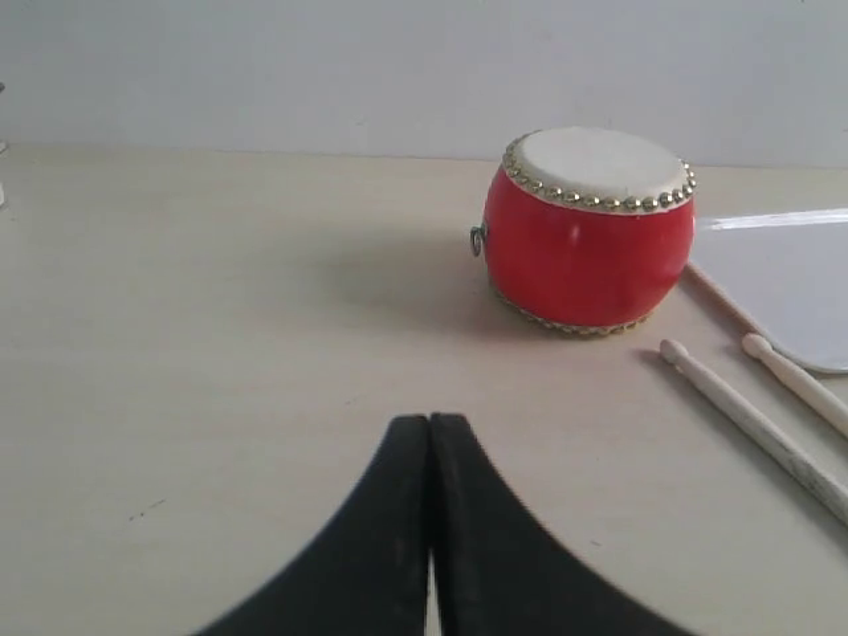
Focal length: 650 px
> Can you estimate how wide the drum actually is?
134 mm.
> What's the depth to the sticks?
373 mm.
